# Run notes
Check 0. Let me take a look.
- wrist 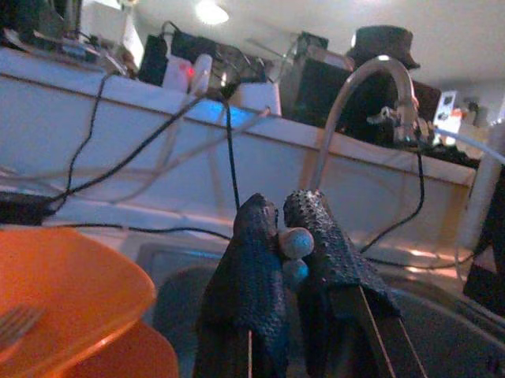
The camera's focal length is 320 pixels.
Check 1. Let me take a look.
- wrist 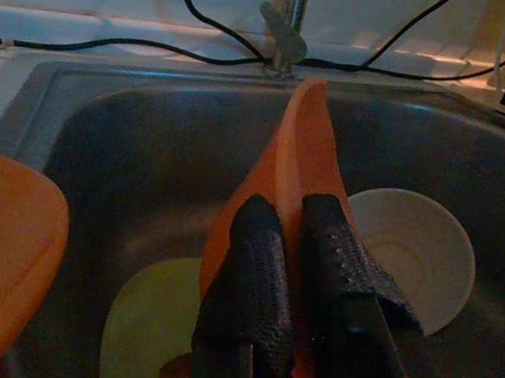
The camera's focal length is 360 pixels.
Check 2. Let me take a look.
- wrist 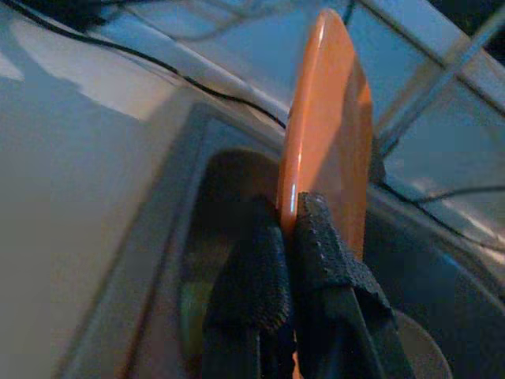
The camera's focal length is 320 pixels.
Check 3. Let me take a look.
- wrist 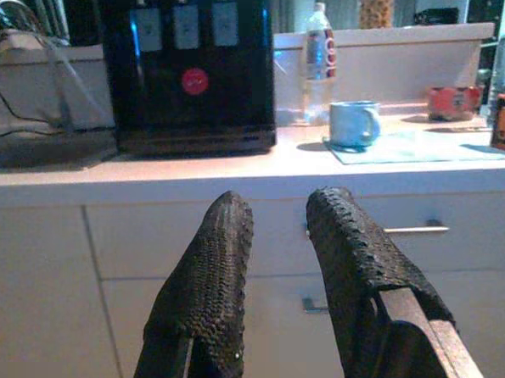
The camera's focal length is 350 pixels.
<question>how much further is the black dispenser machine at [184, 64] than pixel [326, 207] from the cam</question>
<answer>Approximately 0.486 meters.</answer>
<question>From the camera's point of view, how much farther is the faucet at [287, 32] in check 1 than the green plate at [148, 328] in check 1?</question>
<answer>Approximately 0.061 meters.</answer>
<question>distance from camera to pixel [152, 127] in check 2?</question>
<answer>Approximately 0.281 meters.</answer>
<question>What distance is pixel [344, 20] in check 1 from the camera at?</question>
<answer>Approximately 0.454 meters.</answer>
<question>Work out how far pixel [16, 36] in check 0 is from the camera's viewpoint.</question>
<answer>Approximately 0.399 meters.</answer>
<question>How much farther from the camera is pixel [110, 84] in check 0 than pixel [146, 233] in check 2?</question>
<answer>0.270 meters.</answer>
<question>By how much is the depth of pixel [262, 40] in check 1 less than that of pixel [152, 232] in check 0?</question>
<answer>0.077 meters.</answer>
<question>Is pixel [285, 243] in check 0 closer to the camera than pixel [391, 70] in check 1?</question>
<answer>Yes.</answer>
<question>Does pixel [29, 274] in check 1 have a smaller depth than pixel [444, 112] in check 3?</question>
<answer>Yes.</answer>
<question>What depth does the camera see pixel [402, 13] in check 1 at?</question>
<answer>Approximately 0.470 meters.</answer>
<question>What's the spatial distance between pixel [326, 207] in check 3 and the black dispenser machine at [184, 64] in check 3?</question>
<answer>Approximately 0.549 meters.</answer>
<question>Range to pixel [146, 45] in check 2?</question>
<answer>Approximately 0.383 meters.</answer>
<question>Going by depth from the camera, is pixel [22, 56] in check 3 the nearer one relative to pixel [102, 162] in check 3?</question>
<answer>No.</answer>
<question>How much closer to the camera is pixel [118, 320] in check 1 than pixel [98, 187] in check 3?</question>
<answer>0.169 meters.</answer>
